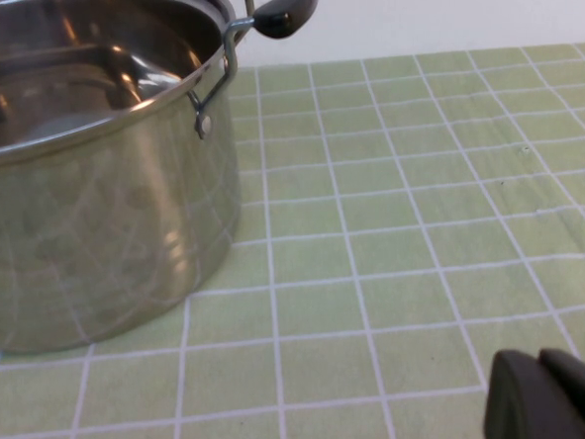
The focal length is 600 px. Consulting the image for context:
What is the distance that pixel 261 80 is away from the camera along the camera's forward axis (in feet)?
1.712

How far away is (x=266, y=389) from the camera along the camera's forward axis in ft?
0.978

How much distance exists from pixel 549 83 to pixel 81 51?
0.372 m

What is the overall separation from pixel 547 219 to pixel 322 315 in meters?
0.168

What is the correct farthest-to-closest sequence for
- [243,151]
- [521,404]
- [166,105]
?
1. [243,151]
2. [166,105]
3. [521,404]

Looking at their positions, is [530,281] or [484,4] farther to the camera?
[484,4]

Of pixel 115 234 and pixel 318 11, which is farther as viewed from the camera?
pixel 318 11

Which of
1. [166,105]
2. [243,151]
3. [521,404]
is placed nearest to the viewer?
[521,404]

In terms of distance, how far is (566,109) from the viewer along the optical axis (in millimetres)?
483

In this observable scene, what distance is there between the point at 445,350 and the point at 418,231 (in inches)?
3.55

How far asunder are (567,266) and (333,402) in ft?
0.559

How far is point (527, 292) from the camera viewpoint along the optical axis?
0.344 meters

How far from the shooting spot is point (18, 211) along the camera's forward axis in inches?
10.19

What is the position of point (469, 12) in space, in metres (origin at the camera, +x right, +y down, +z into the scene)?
(0.154, -0.180, 0.529)

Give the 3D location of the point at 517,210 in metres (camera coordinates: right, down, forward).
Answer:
(0.147, -0.006, 0.396)

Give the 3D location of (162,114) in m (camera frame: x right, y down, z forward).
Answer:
(-0.059, -0.048, 0.277)

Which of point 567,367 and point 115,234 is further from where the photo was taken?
point 115,234

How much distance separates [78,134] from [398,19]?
1.184ft

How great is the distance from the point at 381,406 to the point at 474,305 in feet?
0.284

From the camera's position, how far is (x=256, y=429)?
28.2cm

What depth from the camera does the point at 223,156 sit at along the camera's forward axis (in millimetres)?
348

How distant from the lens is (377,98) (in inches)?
19.62

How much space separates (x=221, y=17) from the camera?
0.336m
